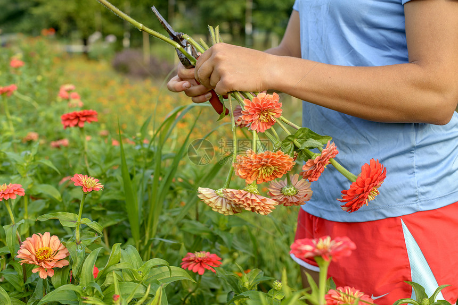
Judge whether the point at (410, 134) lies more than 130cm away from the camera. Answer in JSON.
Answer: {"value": false}
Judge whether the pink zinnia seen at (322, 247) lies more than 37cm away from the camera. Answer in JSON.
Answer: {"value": true}
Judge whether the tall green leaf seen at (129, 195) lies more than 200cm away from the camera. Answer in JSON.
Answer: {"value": false}
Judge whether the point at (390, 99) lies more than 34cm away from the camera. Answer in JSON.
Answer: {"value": true}
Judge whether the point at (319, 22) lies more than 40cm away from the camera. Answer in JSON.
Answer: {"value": true}
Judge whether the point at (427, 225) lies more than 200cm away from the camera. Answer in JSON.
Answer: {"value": false}
